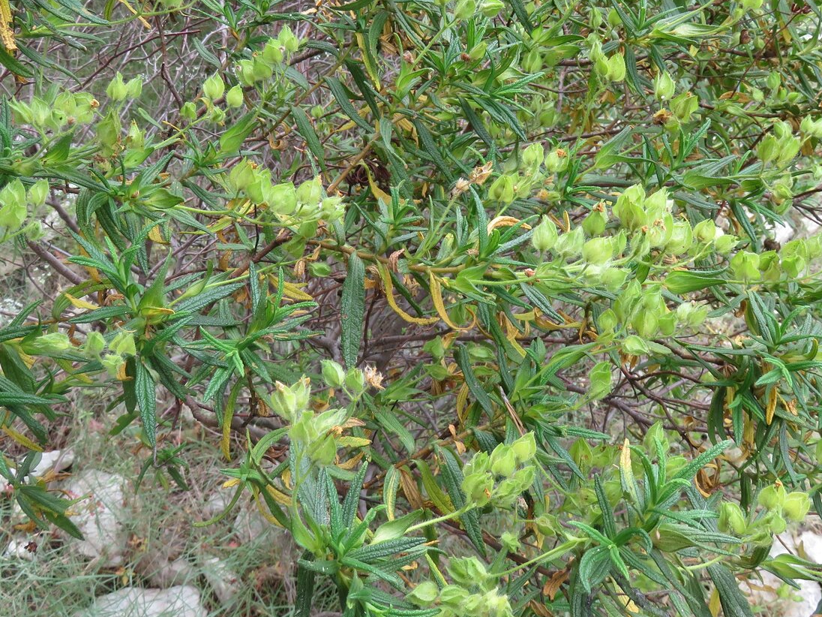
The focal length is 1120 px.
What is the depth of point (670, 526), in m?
0.545
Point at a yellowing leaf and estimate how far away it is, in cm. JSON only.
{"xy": [393, 299], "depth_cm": 63.3}
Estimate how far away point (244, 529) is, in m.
1.169
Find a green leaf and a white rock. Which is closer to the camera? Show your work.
Green leaf: at (146, 401), depth: about 56.7 cm
White rock: at (99, 516), depth: about 116.9 cm
Comparison: 56.7 < 116.9
Closer to the camera: green leaf
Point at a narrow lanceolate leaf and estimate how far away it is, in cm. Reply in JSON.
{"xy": [352, 311], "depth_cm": 62.2}
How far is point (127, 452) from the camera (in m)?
1.221
